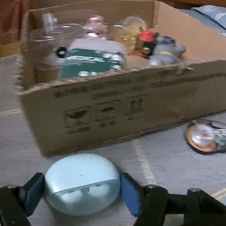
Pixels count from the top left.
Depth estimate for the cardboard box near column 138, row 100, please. 15.5 centimeters, roughly.
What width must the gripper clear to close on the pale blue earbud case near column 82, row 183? It's about 5.4 centimeters across.
